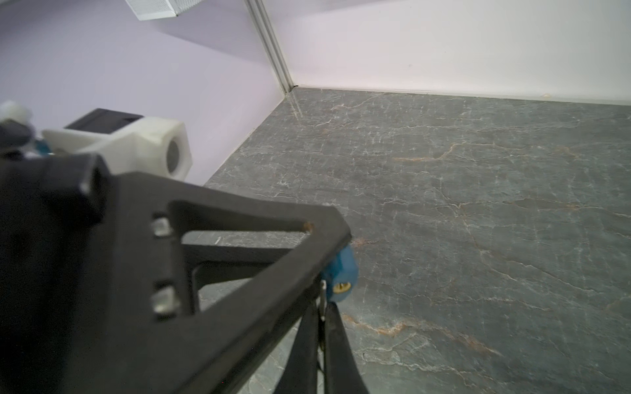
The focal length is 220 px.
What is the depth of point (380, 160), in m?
0.420
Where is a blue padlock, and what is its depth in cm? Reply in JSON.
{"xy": [340, 273], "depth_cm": 8.4}
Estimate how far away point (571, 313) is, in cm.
22.5
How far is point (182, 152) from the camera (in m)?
0.138
